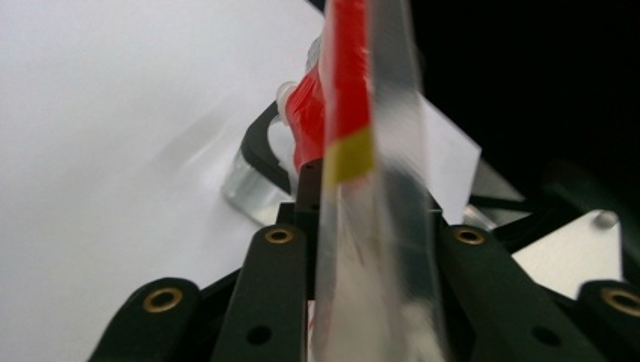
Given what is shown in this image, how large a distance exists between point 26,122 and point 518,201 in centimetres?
154.4

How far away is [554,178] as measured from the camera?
16.10 inches

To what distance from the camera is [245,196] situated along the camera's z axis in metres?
0.26

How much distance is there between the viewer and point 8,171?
0.22m

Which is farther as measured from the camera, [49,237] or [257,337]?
[49,237]

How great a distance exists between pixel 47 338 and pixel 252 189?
150 mm

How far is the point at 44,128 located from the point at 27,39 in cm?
8.5

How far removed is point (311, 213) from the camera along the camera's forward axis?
3.35 inches

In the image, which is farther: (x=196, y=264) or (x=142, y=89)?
(x=142, y=89)

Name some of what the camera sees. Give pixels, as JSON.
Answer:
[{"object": "film", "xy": [350, 151]}]

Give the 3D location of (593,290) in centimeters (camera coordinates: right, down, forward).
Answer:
(5.2, 2.1, 6.2)

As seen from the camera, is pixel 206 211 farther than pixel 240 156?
Yes

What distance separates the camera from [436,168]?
1.407 feet

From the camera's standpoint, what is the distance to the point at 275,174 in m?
0.22

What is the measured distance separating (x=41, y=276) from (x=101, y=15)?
23.9cm

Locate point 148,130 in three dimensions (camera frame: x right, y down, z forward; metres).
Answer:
(-0.145, -0.043, 0.276)

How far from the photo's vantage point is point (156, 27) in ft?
1.07

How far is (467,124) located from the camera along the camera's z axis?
130.3cm
